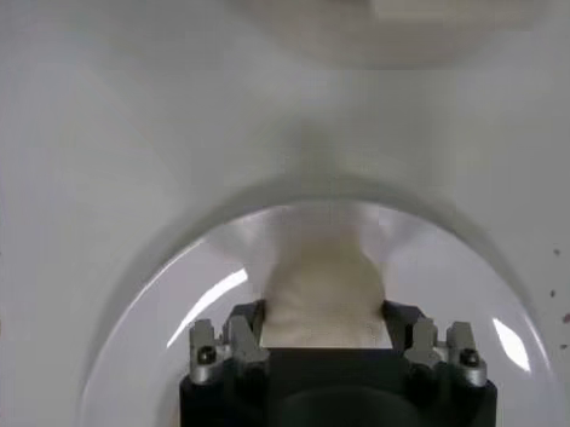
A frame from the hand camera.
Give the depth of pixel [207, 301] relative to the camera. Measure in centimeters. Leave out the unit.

25.6

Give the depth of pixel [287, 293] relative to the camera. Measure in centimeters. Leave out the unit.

22.6

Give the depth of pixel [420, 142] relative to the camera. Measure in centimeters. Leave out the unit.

28.8

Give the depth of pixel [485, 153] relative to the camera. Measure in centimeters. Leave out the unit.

28.9

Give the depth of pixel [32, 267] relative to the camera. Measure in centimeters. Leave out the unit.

27.4

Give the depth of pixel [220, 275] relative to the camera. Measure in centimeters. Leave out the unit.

25.5

